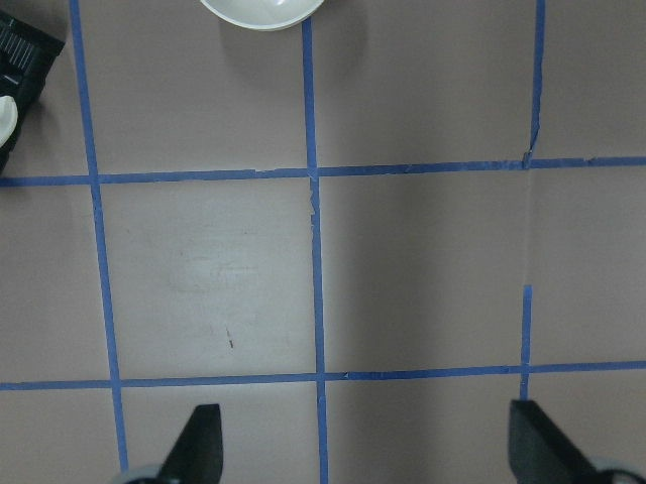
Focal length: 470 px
| the point at (x=291, y=414) camera range | 557 mm. |
| camera range to the point at (x=473, y=170) | 508 mm. |
| direct distance the point at (x=70, y=111)–the point at (x=473, y=170) | 437 mm. |
| distance from the point at (x=291, y=414) to the point at (x=353, y=217) | 247 mm. |
| d(the point at (x=588, y=41), the point at (x=476, y=20)) | 121 mm. |
